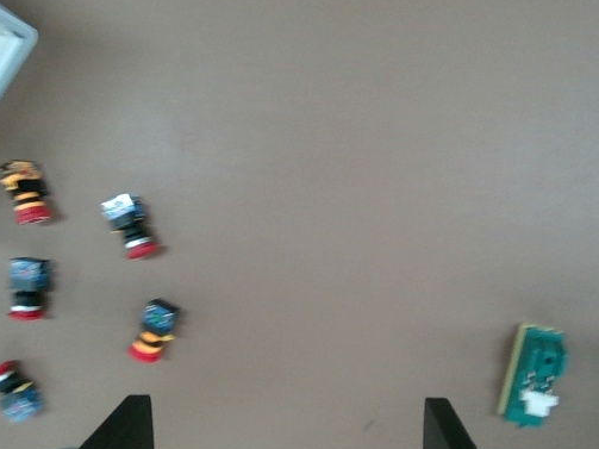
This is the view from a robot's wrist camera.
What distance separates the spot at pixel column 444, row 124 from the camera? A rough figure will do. About 55 cm.
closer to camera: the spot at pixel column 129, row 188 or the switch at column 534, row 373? The switch at column 534, row 373.
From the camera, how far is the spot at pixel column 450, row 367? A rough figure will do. About 57 cm.
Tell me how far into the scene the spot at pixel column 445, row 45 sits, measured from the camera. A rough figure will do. About 55 cm.
